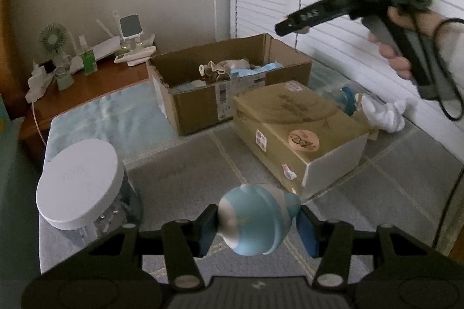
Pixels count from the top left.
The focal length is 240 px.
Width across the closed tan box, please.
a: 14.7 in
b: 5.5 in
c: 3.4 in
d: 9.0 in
b: 5.5 in
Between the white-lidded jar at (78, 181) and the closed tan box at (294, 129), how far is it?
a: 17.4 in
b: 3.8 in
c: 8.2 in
c: 8.2 in
